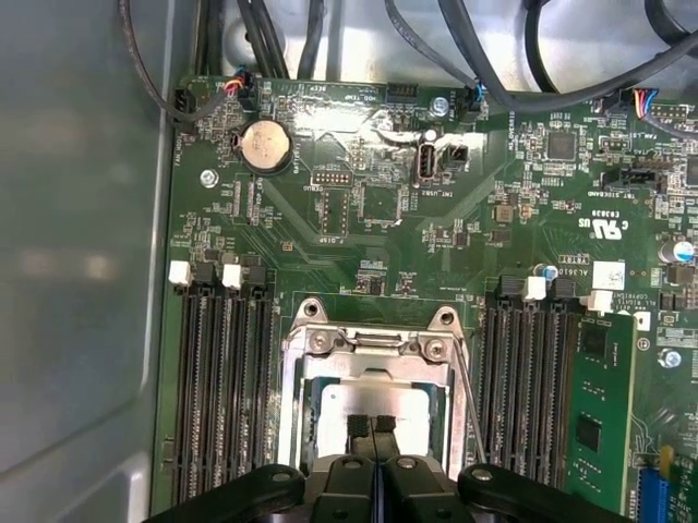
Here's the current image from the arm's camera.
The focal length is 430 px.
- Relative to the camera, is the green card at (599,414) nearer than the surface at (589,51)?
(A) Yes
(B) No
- (A)
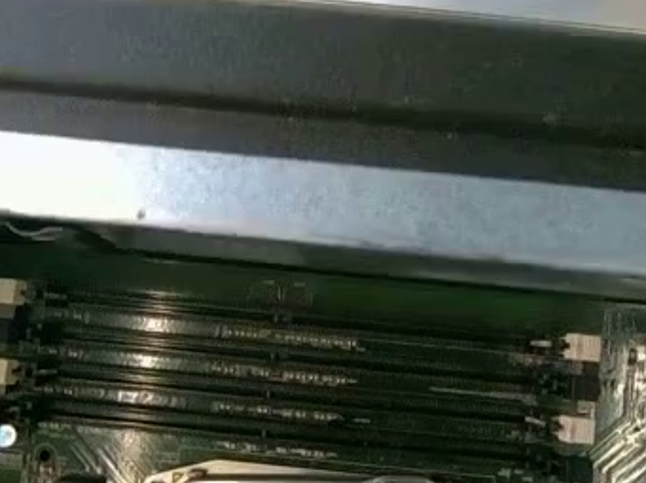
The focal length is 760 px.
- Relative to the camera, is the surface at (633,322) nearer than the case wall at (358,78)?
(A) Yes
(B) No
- (B)
